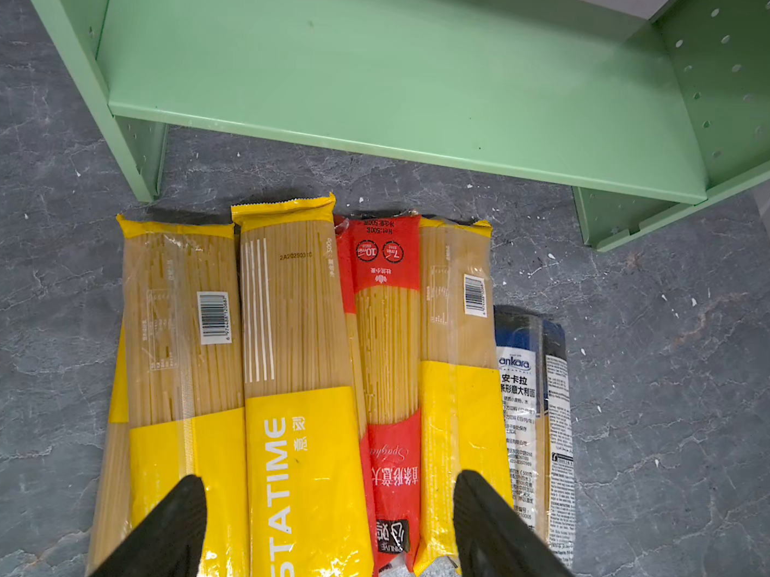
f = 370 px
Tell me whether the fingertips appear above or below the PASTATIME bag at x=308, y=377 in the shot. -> Below.
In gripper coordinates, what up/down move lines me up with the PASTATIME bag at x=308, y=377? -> Down by 8.6 centimetres.
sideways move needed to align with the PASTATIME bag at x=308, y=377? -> Left by 1.7 centimetres.
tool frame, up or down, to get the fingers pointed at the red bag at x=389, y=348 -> Down.
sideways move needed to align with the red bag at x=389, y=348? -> Right by 5.1 centimetres.
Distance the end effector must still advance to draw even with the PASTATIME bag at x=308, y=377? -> 15.6 centimetres.
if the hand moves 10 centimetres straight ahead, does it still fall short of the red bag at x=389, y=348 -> Yes.
